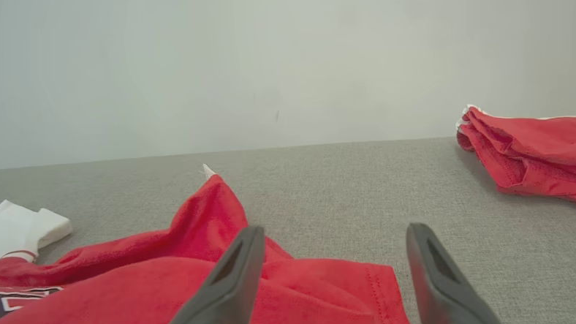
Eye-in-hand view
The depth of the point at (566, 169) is 25 cm.
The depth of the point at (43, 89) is 72 cm.
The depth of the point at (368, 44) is 57 cm.
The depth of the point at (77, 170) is 50 cm.
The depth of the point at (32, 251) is 30 cm.
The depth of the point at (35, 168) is 55 cm.
